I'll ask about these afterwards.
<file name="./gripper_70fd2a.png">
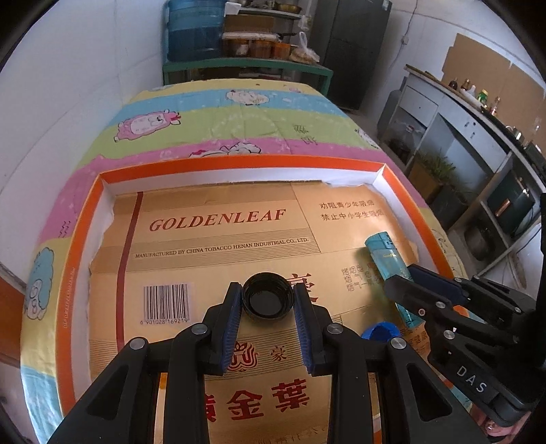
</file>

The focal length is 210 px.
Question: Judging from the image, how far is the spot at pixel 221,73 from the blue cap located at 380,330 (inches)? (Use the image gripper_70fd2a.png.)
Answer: approx. 70.3 inches

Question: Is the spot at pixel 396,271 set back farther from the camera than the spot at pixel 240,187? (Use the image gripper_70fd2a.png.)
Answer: nope

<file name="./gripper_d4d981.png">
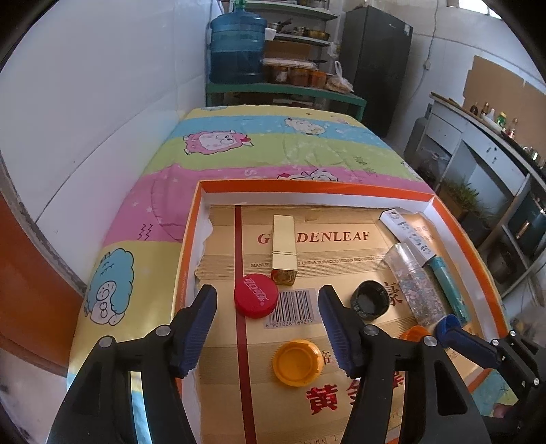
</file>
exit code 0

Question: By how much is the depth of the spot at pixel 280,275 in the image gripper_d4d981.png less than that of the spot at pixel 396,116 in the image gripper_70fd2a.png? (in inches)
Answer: 38.3 inches

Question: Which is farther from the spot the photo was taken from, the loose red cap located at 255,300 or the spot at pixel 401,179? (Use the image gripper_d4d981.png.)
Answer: the spot at pixel 401,179

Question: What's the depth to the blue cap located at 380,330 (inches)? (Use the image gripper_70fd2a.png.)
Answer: approx. 4.7 inches

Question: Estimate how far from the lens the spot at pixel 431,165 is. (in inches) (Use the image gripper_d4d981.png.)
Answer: approx. 44.6 inches

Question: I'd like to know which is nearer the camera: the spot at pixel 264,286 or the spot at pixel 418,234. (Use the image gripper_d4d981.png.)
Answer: the spot at pixel 264,286

